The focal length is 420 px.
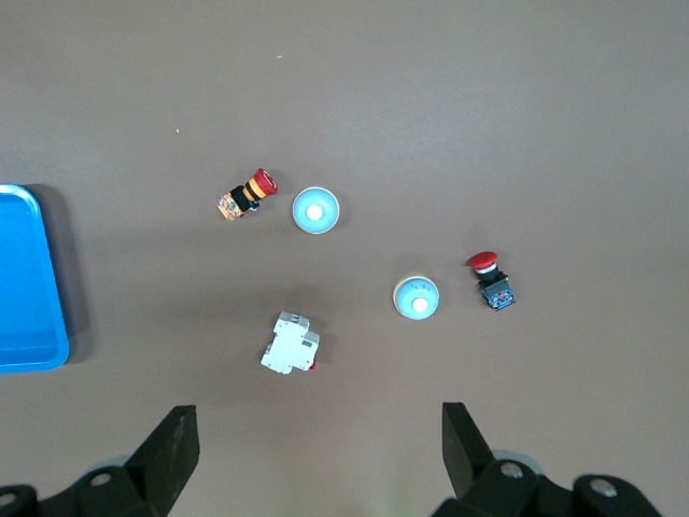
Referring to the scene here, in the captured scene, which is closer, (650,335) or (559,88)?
(559,88)

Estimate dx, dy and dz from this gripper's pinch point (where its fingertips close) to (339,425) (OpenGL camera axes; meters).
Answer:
(-0.001, -0.198, -0.482)

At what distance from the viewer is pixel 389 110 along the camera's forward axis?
0.552 meters

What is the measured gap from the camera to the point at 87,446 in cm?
65.0

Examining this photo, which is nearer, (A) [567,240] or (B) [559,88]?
(B) [559,88]

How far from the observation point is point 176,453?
0.131 meters

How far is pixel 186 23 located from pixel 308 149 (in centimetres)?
22.0

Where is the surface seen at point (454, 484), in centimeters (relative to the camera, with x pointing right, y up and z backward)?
(3.4, -7.1, -13.1)

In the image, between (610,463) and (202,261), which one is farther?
(610,463)

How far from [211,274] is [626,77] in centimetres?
62.2

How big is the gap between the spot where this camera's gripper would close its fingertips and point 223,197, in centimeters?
43.7

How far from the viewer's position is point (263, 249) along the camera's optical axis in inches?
23.20

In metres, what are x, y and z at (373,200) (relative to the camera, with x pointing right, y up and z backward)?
(0.036, 0.082, -0.577)

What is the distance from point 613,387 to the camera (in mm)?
635

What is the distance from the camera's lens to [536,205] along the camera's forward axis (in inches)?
22.76

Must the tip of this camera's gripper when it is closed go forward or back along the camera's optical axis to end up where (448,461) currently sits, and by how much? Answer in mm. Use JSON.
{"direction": "back", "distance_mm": 25}

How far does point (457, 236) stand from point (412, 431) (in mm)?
312

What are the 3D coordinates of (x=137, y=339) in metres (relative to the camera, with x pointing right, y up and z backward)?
(-0.312, -0.118, -0.615)

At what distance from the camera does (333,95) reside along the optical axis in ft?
1.796

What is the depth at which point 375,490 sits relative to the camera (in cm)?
67.0

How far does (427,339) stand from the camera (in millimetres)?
619

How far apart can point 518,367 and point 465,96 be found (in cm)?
40.1

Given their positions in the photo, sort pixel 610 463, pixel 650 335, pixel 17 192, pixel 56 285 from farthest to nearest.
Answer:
pixel 610 463
pixel 650 335
pixel 56 285
pixel 17 192

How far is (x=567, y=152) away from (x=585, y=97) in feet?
0.239

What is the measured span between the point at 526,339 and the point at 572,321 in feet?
0.233

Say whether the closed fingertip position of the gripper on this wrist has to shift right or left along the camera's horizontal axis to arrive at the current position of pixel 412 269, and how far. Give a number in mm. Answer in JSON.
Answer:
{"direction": "right", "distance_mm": 105}

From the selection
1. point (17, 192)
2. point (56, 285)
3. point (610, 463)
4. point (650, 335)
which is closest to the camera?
point (17, 192)
